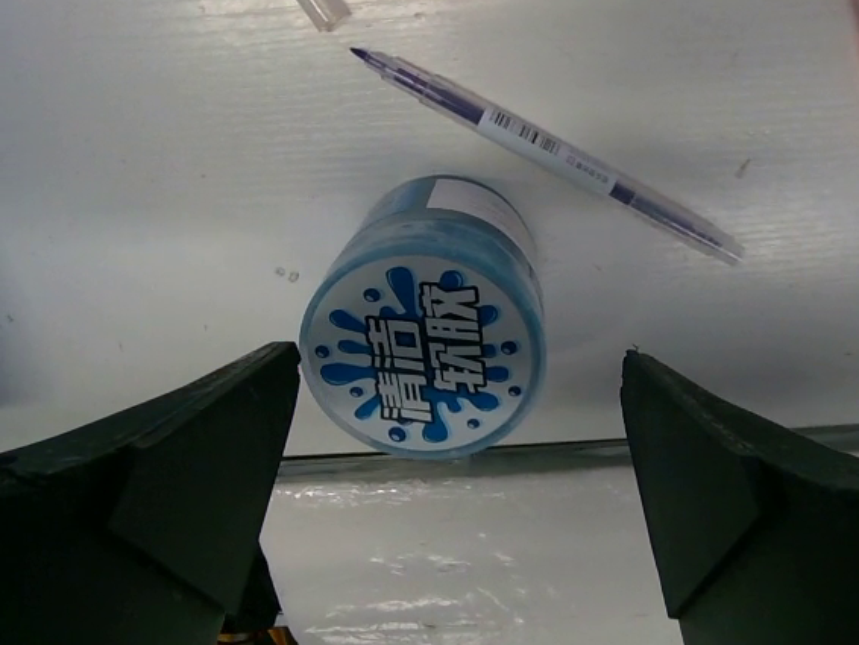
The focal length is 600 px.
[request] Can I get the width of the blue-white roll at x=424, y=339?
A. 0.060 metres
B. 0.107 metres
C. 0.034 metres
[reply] A
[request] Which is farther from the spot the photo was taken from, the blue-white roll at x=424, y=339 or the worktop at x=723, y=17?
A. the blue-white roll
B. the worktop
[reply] B
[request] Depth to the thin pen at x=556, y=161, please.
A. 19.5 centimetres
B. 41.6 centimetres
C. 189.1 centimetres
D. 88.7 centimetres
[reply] A
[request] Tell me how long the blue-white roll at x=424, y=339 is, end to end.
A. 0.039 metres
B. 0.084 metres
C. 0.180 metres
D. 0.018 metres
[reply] B
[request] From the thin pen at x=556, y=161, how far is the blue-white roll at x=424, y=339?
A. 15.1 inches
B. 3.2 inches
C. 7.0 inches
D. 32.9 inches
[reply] B
